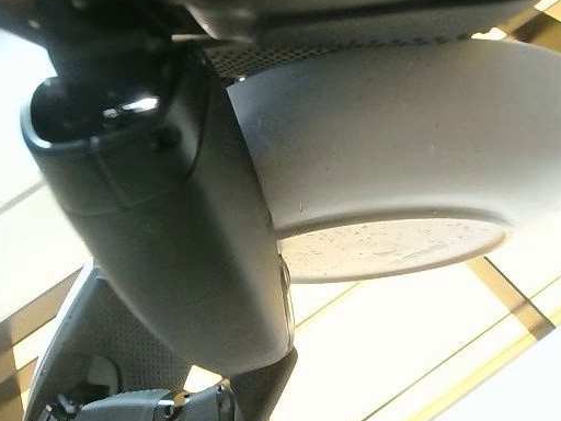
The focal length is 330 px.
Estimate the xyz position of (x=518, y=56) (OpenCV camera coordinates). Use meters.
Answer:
(0.058, -0.037, 0.078)

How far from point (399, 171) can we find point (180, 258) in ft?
0.18

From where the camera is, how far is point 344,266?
0.16 meters

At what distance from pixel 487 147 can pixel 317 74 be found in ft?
0.15

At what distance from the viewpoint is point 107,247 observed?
0.06 metres

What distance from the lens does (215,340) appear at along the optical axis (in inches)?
3.19

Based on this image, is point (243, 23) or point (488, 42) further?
point (488, 42)

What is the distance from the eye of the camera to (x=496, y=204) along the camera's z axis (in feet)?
0.29

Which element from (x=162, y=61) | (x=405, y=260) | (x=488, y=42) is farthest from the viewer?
(x=405, y=260)

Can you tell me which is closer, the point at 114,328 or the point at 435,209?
the point at 435,209

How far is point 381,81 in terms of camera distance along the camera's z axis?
77 mm

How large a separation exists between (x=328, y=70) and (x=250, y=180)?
32 mm

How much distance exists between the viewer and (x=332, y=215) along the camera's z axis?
3.34 inches

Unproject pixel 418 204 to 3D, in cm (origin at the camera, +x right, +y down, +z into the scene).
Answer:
(3.6, -0.2, 8.4)

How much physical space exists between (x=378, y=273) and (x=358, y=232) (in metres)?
0.06

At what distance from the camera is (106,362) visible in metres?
0.17

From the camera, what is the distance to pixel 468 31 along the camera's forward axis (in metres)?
0.07

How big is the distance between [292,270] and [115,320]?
89 millimetres

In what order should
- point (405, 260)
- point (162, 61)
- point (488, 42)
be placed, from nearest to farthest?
point (162, 61), point (488, 42), point (405, 260)

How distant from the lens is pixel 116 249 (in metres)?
0.06

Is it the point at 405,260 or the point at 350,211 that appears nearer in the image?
the point at 350,211

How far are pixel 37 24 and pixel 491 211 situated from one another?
4.18 inches

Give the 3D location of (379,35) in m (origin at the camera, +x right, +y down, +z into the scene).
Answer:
(0.019, -0.034, 0.064)
